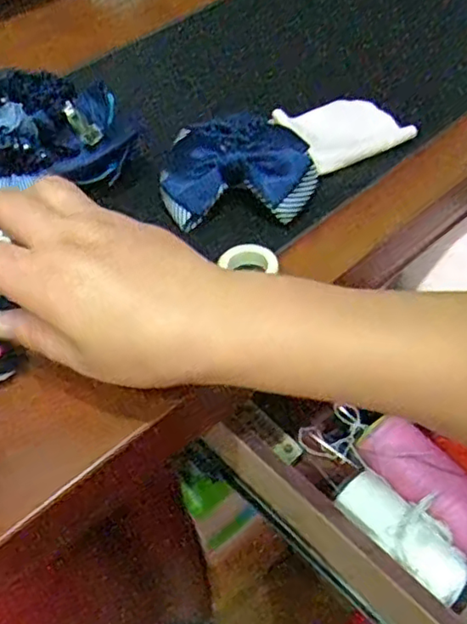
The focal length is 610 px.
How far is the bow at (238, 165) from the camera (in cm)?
42.0
